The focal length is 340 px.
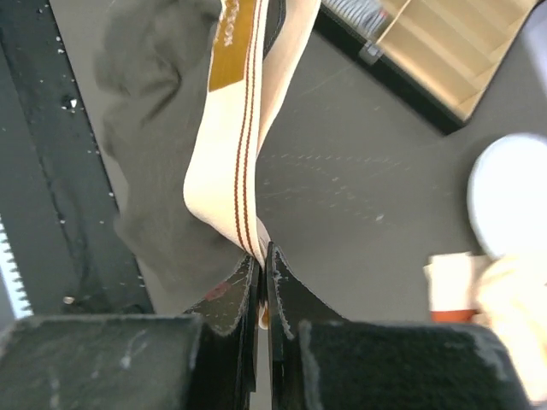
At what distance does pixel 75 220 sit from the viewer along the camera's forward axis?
1.224ft

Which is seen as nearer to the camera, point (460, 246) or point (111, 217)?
point (111, 217)

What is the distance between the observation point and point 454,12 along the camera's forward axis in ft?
1.703

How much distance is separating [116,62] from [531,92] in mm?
642

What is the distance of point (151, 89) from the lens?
40.6cm

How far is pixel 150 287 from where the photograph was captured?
38.3 centimetres

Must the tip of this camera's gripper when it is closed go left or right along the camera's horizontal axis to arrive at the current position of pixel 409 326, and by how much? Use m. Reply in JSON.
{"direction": "right", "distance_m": 0.018}

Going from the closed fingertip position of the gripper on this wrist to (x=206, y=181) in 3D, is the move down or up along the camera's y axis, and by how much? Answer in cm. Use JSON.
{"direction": "up", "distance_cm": 3.0}

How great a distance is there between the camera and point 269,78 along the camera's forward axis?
12.9 cm

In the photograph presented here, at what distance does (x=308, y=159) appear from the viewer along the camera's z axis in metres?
0.448

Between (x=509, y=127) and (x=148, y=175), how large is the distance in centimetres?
55.3

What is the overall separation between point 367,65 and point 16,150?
45.6 cm

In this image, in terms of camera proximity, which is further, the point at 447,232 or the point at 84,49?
the point at 447,232

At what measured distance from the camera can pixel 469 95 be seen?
0.489m

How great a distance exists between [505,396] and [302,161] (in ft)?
1.390

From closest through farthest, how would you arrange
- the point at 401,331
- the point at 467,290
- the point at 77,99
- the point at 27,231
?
the point at 401,331 < the point at 27,231 < the point at 77,99 < the point at 467,290

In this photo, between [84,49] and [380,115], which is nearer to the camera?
[84,49]

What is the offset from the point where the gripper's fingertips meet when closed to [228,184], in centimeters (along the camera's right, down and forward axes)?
(-1.2, -2.8, -3.0)

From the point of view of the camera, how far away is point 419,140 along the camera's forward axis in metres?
0.490

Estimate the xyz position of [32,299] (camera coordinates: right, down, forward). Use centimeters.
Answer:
(-25.4, 9.7, 35.0)

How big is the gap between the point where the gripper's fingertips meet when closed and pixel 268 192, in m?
0.283

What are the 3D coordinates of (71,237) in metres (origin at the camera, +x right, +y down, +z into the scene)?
(-0.225, 0.032, 0.369)

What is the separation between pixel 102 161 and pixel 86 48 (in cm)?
14.6

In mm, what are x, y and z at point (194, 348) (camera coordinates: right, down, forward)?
(-8, 13, 32)

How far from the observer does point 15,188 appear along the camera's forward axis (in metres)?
0.363

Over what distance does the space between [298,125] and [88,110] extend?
0.857 feet

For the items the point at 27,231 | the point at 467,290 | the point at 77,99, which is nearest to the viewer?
the point at 27,231
